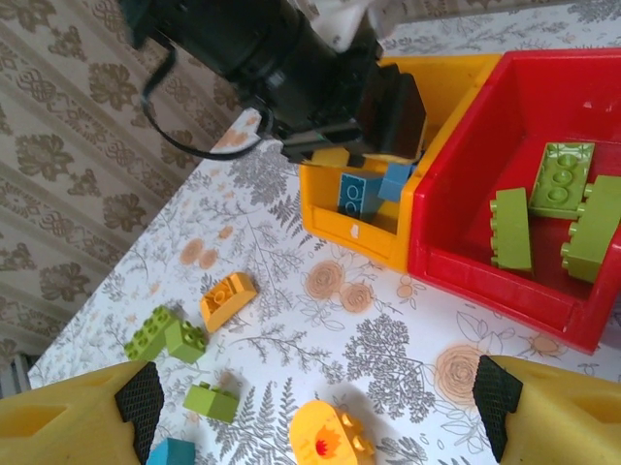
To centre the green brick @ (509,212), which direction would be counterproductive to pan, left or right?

left

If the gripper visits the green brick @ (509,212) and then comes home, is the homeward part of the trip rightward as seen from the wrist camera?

no

